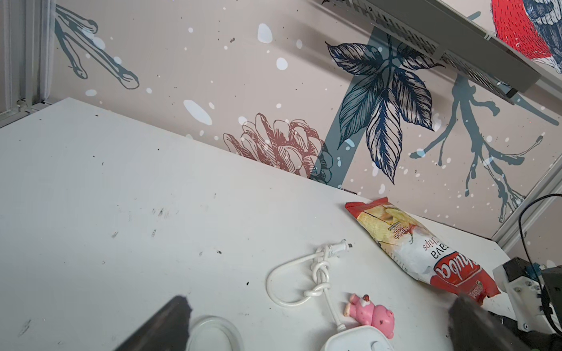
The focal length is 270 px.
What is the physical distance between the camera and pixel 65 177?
0.398 m

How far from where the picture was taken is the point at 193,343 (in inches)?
11.45

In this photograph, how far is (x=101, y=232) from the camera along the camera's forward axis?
0.353 m

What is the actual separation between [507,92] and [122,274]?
618 mm

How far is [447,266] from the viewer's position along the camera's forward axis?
455mm

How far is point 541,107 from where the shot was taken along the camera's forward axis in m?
0.585

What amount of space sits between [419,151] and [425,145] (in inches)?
0.80

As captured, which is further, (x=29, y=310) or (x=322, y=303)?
(x=322, y=303)

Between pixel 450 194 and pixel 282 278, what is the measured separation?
0.584 m

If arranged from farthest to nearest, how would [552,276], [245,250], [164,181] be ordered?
[164,181] → [245,250] → [552,276]

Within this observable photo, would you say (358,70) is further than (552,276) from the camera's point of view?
Yes

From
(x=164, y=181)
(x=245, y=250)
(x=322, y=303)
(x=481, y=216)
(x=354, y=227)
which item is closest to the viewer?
(x=322, y=303)

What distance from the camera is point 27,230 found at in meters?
0.328

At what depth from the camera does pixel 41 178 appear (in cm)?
38.6

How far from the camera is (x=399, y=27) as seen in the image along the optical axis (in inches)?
14.37

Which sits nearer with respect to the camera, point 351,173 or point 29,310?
point 29,310

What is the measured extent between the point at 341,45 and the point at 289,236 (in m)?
0.367

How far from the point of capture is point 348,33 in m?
0.517

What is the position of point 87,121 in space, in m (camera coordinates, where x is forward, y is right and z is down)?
(0.508, -0.326, -0.089)

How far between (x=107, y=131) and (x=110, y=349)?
0.349 meters

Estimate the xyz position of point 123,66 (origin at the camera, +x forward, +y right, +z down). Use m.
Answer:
(0.539, -0.291, -0.194)

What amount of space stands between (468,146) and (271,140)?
0.510 meters

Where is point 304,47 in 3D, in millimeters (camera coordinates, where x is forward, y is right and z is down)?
(529, 49, -243)
